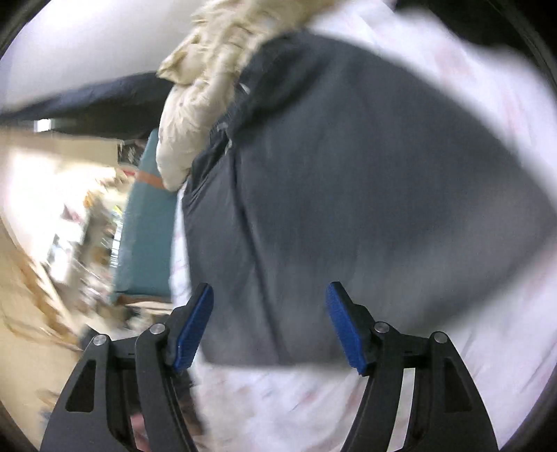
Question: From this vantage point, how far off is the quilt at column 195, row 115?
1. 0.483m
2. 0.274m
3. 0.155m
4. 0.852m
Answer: 1

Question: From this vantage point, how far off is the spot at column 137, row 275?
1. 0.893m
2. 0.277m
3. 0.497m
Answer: 3

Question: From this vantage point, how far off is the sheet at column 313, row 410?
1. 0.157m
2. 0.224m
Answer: 1

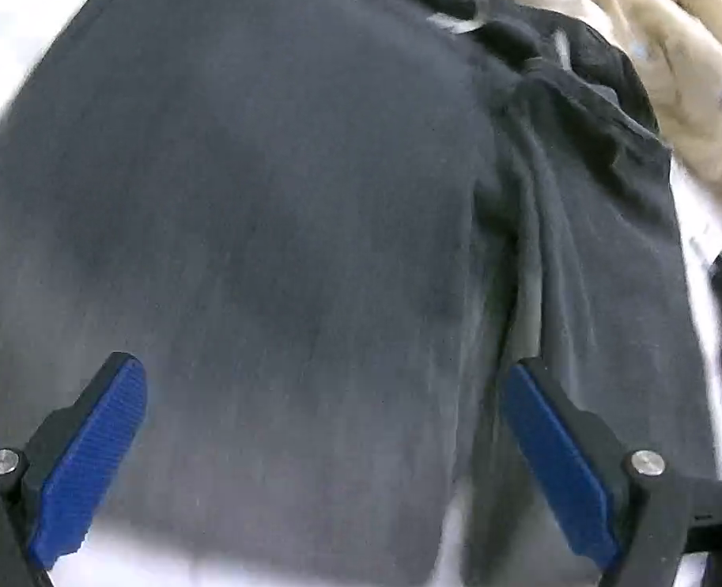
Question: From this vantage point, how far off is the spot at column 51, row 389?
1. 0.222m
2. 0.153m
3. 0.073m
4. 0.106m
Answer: 2

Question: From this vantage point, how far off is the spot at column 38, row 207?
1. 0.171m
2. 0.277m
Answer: 1

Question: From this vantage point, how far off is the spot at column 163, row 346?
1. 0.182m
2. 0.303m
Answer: 1

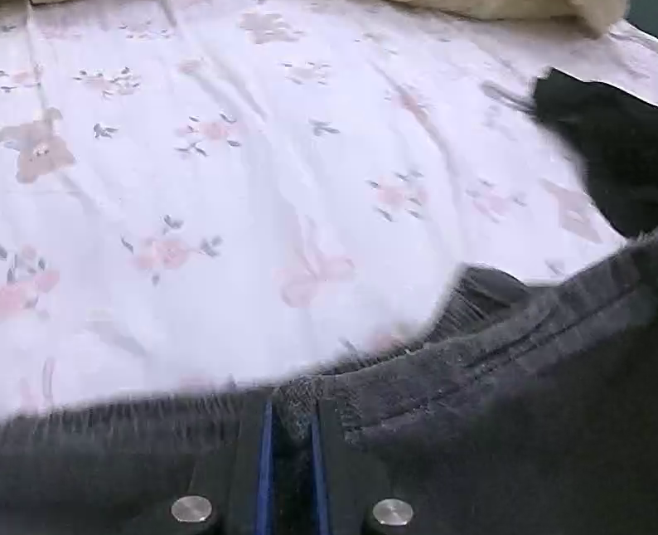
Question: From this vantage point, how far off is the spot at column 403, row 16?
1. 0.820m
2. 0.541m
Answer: 2

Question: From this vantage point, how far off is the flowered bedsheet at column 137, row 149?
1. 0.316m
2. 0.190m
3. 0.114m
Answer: 1

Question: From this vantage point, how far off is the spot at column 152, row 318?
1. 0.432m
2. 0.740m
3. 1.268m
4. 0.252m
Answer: 4

